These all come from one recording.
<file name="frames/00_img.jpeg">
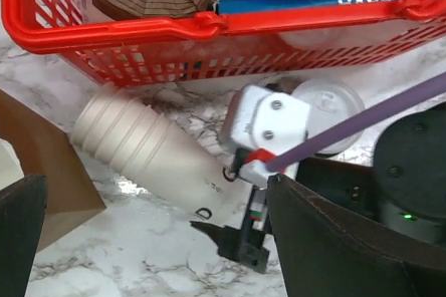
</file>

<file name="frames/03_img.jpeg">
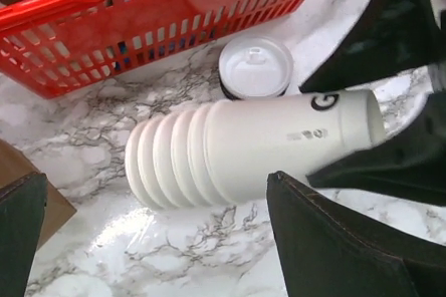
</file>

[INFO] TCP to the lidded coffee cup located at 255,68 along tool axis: 306 mm
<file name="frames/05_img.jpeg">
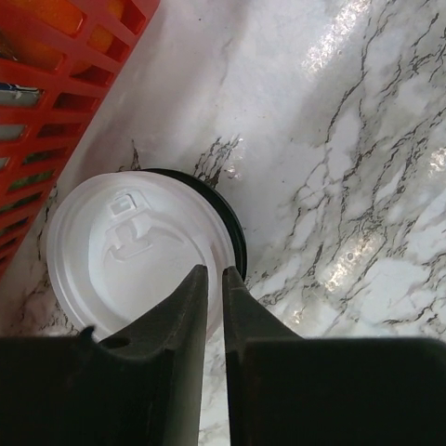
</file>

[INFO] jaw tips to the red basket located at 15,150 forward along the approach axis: 28 mm
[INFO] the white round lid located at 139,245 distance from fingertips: 44 mm
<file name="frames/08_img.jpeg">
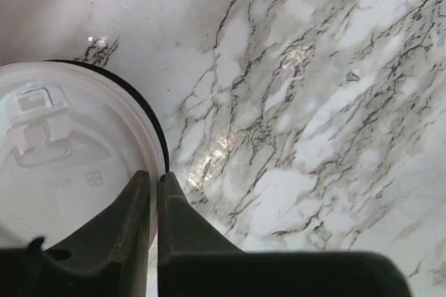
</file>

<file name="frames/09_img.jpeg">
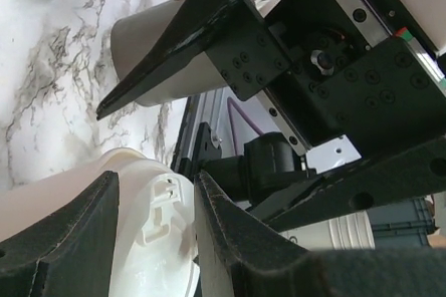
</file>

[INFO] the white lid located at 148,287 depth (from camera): 172 mm
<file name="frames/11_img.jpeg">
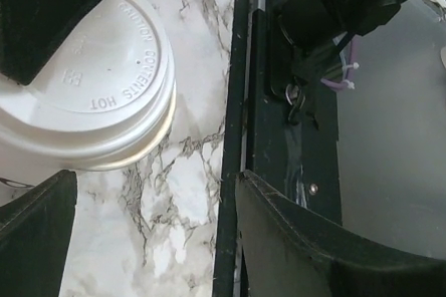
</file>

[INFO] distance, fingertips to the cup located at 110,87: 39 mm
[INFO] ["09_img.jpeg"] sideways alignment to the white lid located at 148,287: Left 3 mm
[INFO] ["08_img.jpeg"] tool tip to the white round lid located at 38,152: 58 mm
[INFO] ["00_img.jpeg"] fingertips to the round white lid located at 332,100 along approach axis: 258 mm
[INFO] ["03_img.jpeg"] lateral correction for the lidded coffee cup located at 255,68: Right
